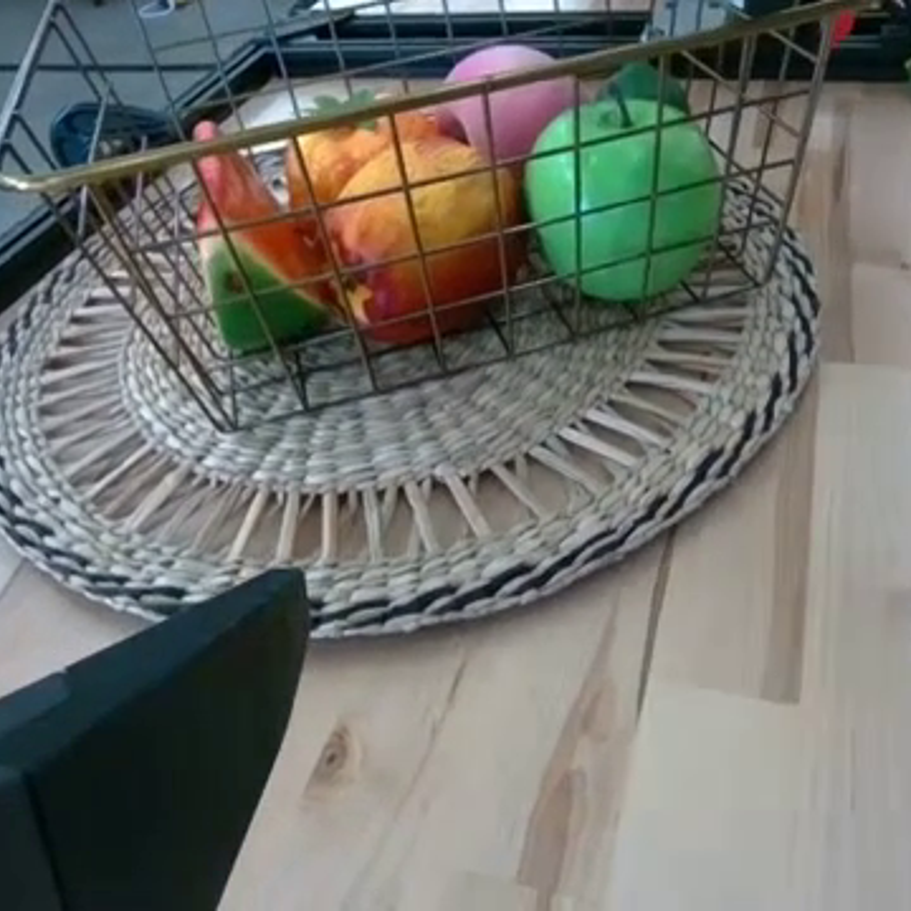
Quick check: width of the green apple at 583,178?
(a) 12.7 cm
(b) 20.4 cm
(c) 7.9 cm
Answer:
c
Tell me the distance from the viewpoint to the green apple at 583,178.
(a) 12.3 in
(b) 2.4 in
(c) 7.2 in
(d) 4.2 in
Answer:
a
